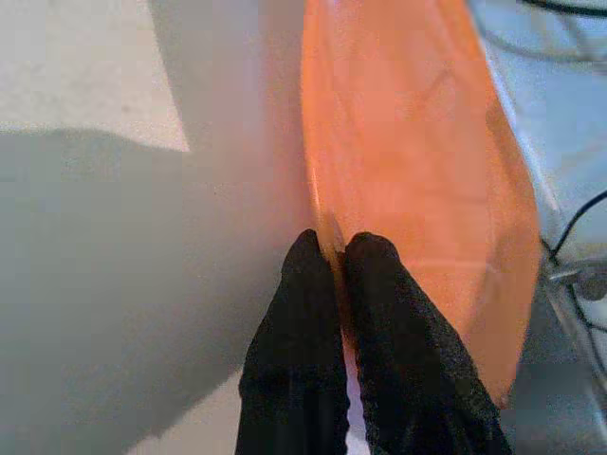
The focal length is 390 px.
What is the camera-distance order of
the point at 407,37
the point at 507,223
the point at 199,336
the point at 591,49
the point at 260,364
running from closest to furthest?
the point at 260,364
the point at 199,336
the point at 407,37
the point at 507,223
the point at 591,49

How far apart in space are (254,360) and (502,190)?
208mm

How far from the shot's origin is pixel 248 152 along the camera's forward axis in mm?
108

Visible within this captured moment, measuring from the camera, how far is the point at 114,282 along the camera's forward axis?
3.11 inches

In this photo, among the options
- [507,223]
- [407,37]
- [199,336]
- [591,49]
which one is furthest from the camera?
[591,49]

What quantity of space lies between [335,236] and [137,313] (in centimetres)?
4.6

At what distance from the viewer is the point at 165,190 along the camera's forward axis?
0.296 feet

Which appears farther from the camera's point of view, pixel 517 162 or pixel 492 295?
pixel 517 162

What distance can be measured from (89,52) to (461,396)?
0.101 m

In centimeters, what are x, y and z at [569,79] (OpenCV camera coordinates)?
(27.1, -15.5, 38.2)

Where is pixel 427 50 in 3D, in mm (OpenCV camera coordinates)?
(62, -90, 189)

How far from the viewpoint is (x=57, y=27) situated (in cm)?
8.1

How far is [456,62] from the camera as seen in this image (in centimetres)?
20.1

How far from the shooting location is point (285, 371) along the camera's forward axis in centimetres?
6.1

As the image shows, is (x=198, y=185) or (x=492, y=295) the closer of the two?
(x=198, y=185)

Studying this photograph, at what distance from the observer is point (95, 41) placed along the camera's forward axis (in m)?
0.087

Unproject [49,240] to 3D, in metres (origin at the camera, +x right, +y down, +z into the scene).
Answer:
(-0.049, 0.002, 0.074)

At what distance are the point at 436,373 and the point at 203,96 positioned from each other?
88 mm

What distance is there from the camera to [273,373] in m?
0.061

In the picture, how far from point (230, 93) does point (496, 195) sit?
0.173 metres

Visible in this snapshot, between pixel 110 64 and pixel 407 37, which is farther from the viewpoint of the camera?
pixel 407 37

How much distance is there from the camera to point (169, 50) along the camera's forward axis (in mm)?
101

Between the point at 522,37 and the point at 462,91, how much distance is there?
0.246 meters
